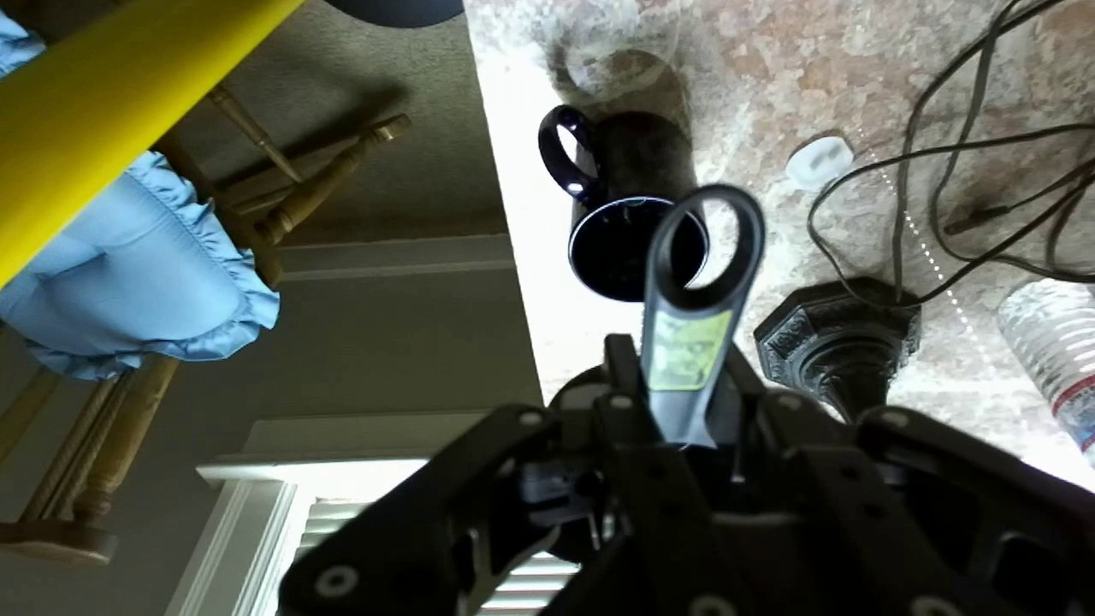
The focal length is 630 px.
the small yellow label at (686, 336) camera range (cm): 13.7
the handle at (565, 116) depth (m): 0.388
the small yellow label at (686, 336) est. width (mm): 15
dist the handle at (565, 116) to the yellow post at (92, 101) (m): 0.250
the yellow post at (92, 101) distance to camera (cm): 31.4
